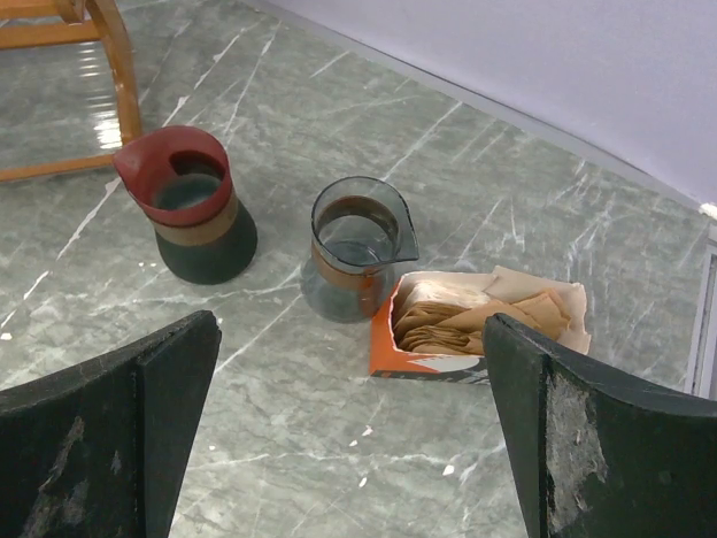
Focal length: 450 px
Q: Quick one: depth of the filter box at 390,341?
A: 12.0 inches
Q: Depth estimate for the spot at pixel 342,312, please.
A: 15.9 inches
Q: Estimate, in the real 3D scene, the distance from the spot at pixel 355,525 to the spot at pixel 266,477.
A: 3.3 inches
Q: How far apart, point to point, are the spot at pixel 661,447 and the filter box at 390,341?
A: 9.7 inches
